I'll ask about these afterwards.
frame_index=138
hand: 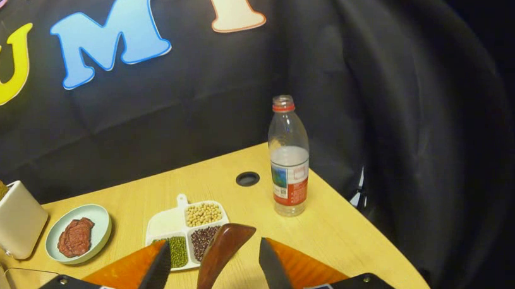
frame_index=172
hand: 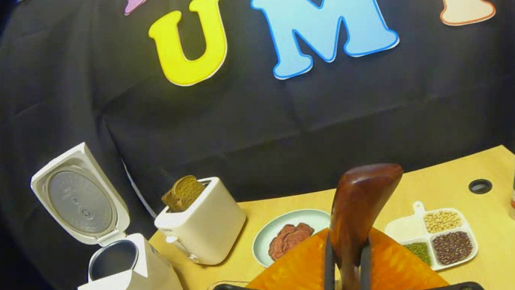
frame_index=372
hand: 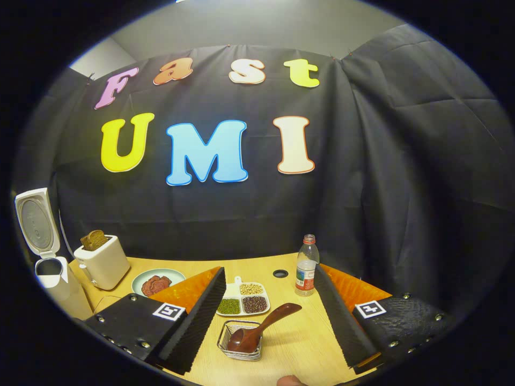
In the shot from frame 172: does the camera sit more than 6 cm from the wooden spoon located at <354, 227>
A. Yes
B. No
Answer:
A. Yes
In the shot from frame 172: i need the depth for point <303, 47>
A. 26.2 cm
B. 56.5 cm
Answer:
B. 56.5 cm
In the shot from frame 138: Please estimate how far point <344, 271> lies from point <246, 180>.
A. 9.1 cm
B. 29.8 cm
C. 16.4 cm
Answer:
B. 29.8 cm
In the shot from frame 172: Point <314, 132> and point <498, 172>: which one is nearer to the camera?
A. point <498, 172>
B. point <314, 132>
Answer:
A. point <498, 172>
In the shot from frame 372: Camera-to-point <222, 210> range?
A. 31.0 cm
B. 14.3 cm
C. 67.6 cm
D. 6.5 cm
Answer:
C. 67.6 cm
